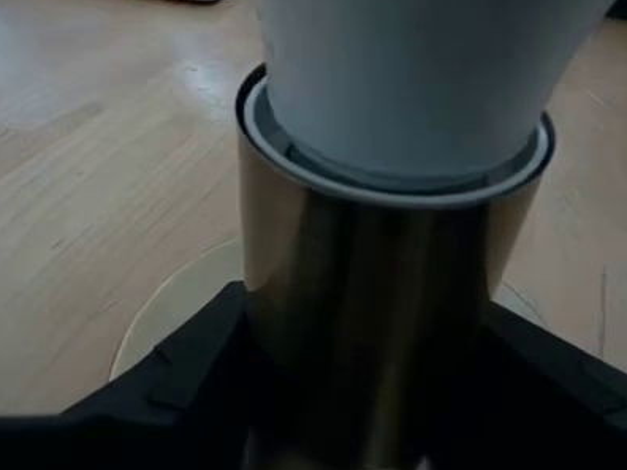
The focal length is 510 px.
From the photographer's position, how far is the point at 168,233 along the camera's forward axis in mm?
156

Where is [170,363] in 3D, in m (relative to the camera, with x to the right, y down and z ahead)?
(-0.020, 0.018, 0.072)

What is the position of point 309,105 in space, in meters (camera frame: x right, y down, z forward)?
(0.000, -0.015, 0.057)

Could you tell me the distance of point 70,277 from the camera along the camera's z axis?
0.461 feet

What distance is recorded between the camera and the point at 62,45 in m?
0.248

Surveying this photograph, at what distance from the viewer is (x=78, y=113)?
0.666ft

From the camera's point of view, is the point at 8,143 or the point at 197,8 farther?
the point at 197,8

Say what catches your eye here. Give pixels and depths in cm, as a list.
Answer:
- brass-coloured metal socket [387,296]: 6.5 cm

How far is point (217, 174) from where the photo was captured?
7.06 inches

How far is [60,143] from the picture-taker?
0.186 metres

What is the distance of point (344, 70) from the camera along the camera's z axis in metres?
0.052

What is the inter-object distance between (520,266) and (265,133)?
0.384ft

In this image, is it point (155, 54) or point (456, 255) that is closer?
point (456, 255)

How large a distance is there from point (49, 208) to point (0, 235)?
0.65 inches

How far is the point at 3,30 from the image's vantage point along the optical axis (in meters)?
0.256

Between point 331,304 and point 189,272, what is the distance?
76 millimetres

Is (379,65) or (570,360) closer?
(379,65)

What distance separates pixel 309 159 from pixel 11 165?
15.5 cm
